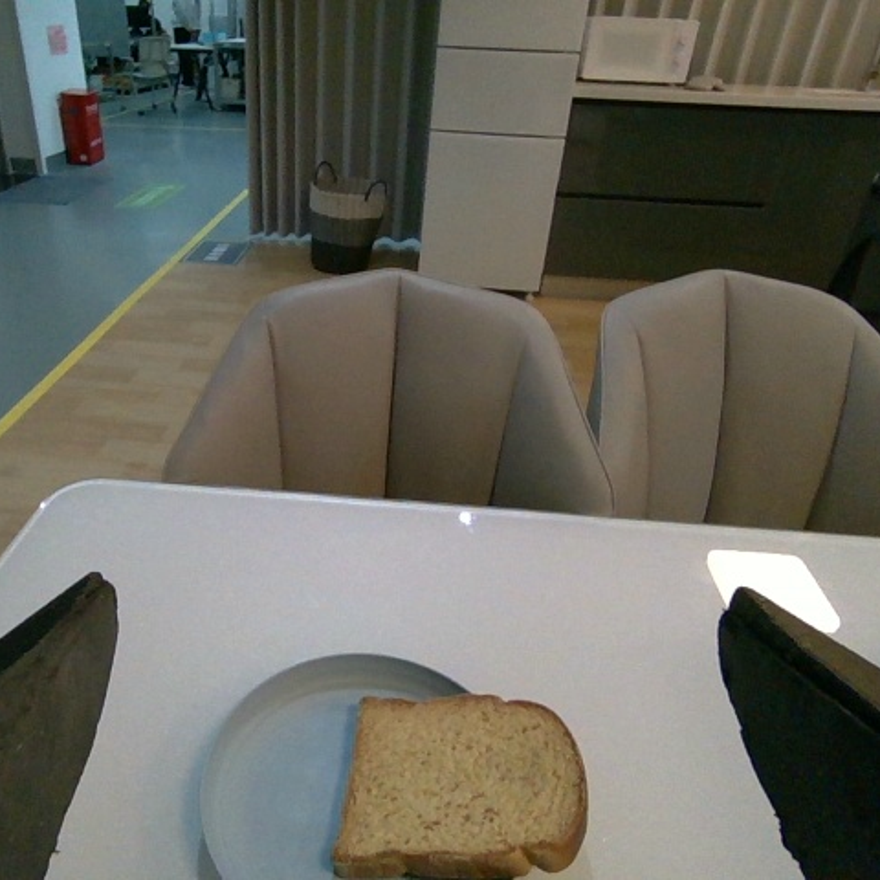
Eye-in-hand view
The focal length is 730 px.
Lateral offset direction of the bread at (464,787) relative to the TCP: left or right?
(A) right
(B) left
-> (A) right
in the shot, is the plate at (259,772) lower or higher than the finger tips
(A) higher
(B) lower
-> (B) lower
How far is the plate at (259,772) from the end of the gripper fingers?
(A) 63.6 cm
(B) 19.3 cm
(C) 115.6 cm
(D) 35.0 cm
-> (D) 35.0 cm
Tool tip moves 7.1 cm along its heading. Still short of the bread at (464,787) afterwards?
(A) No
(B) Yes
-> (B) Yes
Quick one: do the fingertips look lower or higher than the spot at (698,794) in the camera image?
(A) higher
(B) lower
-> (A) higher
